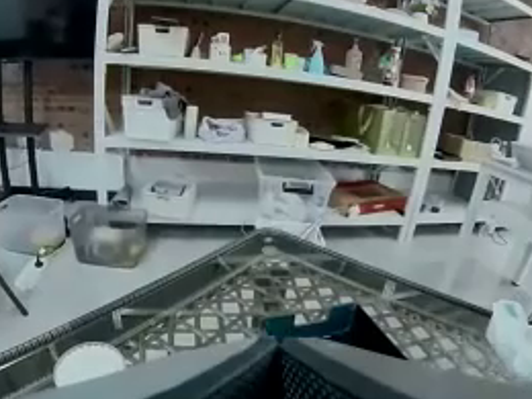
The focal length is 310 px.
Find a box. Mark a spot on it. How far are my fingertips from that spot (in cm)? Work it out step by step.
Where the fingertips would meet: at (290, 331), depth: about 11.0 cm
Box: at (146, 115), depth: about 141.6 cm
Forward = object depth - fingertip depth = 141.6 - 11.0 = 130.6 cm
Right of the fingertips: about -60.0 cm
Down from the fingertips: about -40.8 cm
Total distance = sqrt(forward^2 + right^2 + down^2) = sqrt(130.6^2 + (-60.0)^2 + (-40.8)^2) = 149.4 cm
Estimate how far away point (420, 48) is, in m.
2.167
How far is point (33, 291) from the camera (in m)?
1.146
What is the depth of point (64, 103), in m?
1.879
